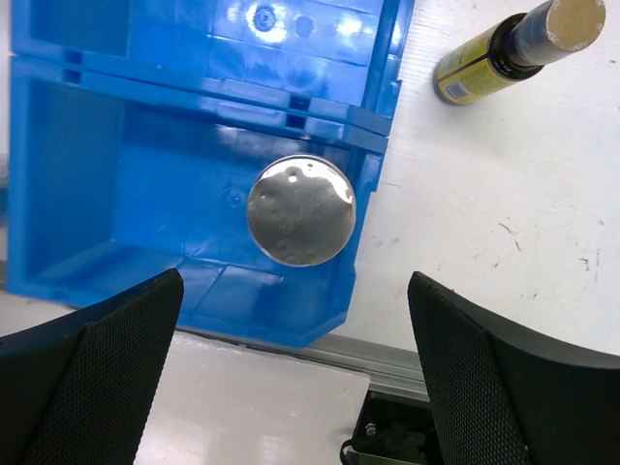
**Question:** Check whether the distance from the camera to the surface at (386, 83) exceeds 600mm.
**Answer:** no

**Question:** Work out how far the spot at (484, 63) is from the camera's viewpoint. I need it in millimetres. Roughly is fine.
**Answer:** 233mm

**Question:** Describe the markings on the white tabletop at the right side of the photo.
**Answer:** Small dark scuffs and scratches

**Question:** What distance is the surface at (471, 261) from the camera at in millimetres? Roughly is fine.
**Answer:** 358mm

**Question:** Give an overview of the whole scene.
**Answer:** An open blue plastic container sits on a scuffed white surface with a round, shiny silver object inside it. To its right stands a container with a yellow label, a black collar and a tan round top. Two dark gripper fingers reach in from the lower corners.

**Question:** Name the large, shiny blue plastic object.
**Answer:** An open plastic bin or case

